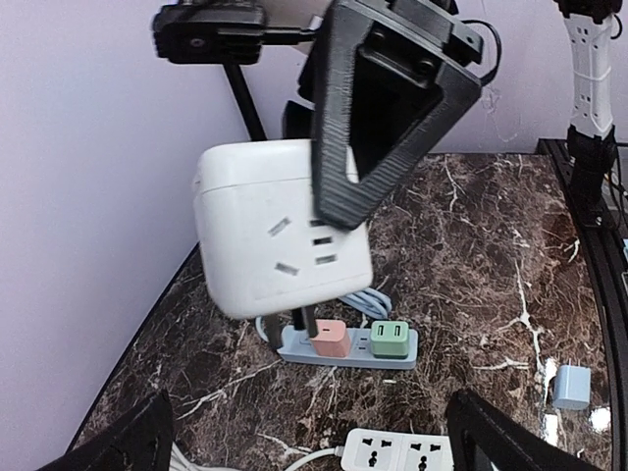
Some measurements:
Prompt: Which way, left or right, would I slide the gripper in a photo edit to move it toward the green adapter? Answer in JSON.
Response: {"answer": "right"}

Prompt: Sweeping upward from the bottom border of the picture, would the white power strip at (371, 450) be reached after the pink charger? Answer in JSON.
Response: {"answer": "no"}

